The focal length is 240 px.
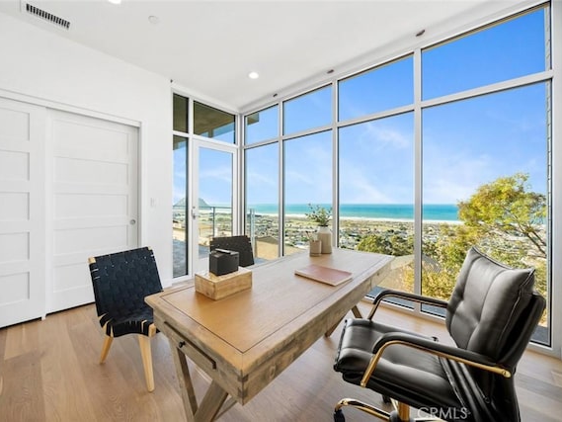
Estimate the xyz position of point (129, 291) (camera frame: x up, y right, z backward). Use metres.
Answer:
(-0.63, -1.19, -1.86)

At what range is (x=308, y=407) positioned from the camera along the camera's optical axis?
145cm

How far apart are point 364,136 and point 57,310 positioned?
4.10 meters

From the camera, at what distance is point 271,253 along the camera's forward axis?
13.6ft

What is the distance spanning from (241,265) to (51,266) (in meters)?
2.04

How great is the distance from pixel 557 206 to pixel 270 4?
286 centimetres

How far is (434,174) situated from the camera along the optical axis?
2.57 m

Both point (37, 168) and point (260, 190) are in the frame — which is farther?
point (260, 190)

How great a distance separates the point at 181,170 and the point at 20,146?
66.6 inches

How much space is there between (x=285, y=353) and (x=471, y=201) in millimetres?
2470

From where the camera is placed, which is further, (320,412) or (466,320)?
(320,412)

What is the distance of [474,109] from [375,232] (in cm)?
159

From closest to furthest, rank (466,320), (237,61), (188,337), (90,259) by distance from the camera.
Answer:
(188,337) < (466,320) < (90,259) < (237,61)

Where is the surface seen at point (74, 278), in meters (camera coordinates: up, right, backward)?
(-0.76, -2.34, -2.65)

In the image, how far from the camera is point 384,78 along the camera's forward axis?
2.91 m

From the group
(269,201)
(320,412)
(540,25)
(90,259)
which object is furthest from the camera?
(269,201)

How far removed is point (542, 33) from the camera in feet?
6.80

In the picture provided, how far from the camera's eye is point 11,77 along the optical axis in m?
2.17

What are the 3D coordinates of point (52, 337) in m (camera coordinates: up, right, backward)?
(-1.13, -2.05, -2.09)

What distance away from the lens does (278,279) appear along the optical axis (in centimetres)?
149

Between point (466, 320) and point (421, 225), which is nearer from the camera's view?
point (466, 320)

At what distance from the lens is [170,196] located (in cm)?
336

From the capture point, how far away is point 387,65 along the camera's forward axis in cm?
286
